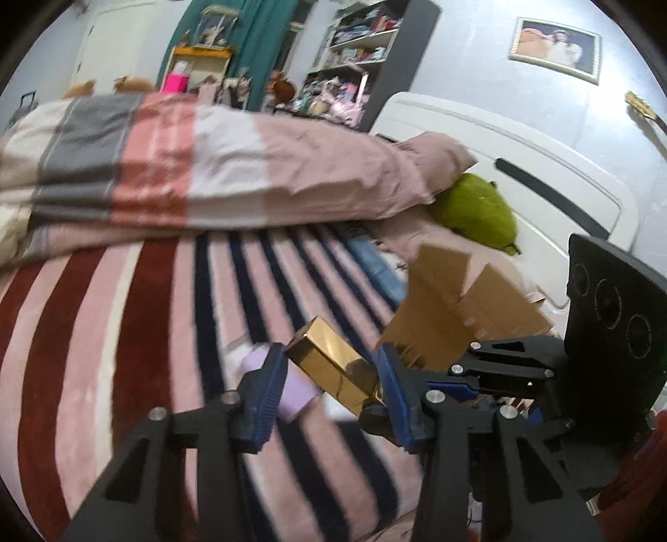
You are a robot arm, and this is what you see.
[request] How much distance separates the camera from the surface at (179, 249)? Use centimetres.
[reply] 40.8 cm
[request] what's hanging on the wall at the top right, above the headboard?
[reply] a framed picture
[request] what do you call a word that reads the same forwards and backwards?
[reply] a word like that is called a palindrome.
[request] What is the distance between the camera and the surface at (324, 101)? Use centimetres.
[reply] 137.5 cm
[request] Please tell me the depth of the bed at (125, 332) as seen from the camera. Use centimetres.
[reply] 23.7 cm
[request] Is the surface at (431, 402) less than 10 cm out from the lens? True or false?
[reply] True
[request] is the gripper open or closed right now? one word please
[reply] closed
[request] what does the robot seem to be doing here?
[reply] it looks like it's picking up small items and packing them into a container.
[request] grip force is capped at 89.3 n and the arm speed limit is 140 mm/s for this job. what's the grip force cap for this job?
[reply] the grip force is capped at 89.3 n.
